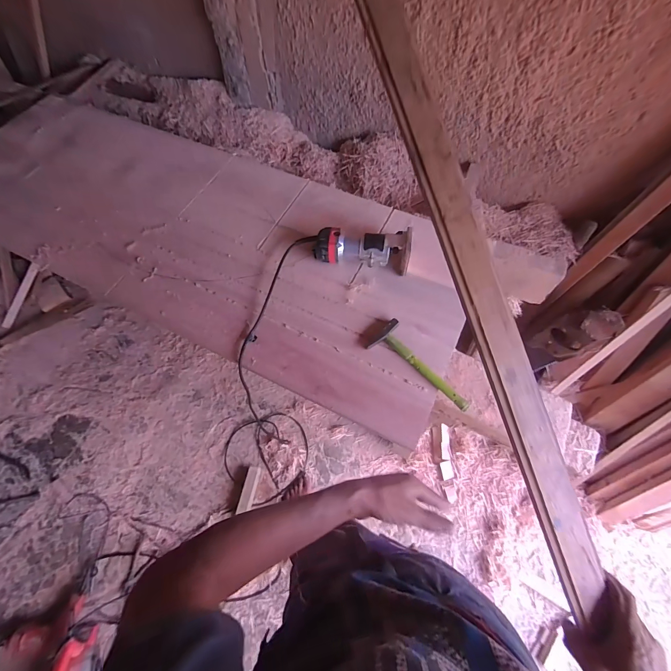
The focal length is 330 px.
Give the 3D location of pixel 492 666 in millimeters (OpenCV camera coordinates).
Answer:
(130, 275, 275)

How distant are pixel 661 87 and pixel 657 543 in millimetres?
1430

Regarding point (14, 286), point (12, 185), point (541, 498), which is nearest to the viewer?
point (541, 498)

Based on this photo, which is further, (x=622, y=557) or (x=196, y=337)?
(x=622, y=557)

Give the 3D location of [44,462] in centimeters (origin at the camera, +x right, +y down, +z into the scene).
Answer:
(-112.8, 49.3, 126.5)

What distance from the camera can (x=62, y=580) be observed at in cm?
110.8

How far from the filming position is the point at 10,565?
3.635 feet

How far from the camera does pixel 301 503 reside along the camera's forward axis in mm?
391

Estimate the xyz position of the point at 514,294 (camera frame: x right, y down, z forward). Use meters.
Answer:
(0.501, -0.112, 0.951)

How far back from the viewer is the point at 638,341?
0.972 m

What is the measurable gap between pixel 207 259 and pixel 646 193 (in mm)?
1100

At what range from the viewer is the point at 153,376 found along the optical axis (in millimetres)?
1467

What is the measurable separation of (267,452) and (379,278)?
2.873 feet

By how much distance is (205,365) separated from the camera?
1484 mm

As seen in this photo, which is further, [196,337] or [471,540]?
[471,540]

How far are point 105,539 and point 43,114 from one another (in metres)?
1.465

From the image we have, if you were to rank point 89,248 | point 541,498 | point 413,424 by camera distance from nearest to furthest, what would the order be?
point 541,498, point 413,424, point 89,248

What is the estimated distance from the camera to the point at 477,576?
1.145m

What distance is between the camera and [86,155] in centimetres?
102.7

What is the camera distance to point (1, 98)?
1451 mm

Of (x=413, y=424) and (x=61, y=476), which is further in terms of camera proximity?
(x=61, y=476)

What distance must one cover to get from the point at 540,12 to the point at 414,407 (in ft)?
2.807

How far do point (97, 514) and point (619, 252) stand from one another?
190.2 centimetres
